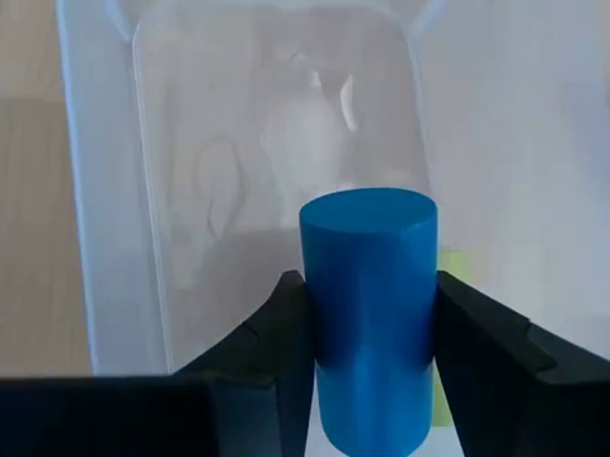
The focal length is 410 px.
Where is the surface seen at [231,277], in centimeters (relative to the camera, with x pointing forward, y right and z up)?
(16.4, -2.8, -1.9)

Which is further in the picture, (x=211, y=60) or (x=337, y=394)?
(x=211, y=60)

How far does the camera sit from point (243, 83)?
17.2 centimetres

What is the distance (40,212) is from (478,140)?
0.183 meters

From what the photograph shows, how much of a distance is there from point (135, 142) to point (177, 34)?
0.048 metres

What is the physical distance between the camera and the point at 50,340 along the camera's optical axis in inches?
6.00

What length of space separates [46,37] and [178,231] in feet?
0.292

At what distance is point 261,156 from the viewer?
6.70 inches

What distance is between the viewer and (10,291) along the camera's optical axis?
15.2cm

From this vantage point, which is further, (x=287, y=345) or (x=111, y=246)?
(x=111, y=246)

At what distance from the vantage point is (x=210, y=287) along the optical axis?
16.2cm

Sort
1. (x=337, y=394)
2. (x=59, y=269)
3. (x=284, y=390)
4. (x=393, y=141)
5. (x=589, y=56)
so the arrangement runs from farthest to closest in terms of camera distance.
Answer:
(x=589, y=56) > (x=393, y=141) > (x=59, y=269) > (x=337, y=394) > (x=284, y=390)

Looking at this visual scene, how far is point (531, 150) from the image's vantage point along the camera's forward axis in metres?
0.191

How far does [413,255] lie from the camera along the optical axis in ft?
0.268

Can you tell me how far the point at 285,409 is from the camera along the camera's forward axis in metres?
0.075

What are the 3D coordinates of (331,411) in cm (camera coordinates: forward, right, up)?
(9.8, 0.6, -4.4)

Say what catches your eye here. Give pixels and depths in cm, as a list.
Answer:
- blue cylinder block (366, 274): 8.1 cm

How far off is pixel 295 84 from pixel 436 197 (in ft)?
0.257
